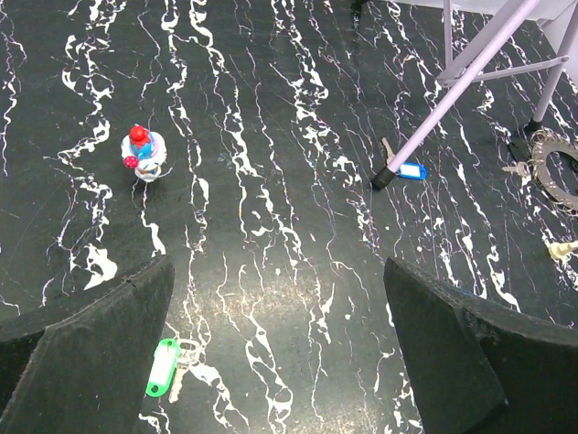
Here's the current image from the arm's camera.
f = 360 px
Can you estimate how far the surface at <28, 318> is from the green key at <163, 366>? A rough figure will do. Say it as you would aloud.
Twenty-six centimetres
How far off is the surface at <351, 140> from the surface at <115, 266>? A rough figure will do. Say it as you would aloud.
Thirty-three centimetres
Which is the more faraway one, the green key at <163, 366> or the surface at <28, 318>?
The green key at <163, 366>
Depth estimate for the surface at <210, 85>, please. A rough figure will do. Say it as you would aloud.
Forty-five centimetres
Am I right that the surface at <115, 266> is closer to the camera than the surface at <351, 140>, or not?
Yep
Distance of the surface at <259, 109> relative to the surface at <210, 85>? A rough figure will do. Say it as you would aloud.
Seven centimetres
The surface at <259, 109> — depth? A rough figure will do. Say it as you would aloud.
Forty-six centimetres
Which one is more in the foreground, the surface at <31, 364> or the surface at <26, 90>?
The surface at <31, 364>
